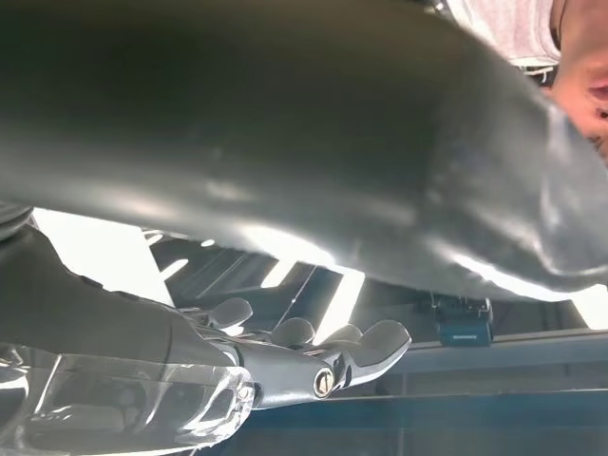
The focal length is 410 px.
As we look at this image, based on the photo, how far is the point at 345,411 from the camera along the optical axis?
7.339ft

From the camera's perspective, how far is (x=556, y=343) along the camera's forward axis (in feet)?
6.984

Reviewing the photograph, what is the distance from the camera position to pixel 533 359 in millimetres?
2185

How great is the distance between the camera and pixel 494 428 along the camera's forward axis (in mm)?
1940

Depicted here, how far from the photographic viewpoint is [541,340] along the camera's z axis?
215.9cm

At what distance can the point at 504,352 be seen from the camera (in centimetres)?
223.1

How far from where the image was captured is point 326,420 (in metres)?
2.285

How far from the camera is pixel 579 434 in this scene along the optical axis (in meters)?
1.801
